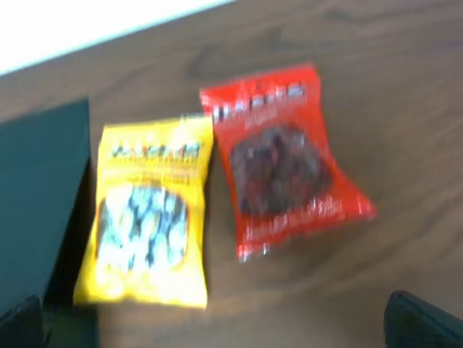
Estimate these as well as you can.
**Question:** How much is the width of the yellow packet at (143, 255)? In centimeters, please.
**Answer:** Maybe 9.4 centimeters.

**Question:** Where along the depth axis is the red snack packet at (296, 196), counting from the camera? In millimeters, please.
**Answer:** I'd say 279 millimeters.

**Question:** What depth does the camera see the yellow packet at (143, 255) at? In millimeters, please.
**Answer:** It's about 289 millimeters away.

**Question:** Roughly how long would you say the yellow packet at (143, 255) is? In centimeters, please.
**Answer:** Probably 16.9 centimeters.

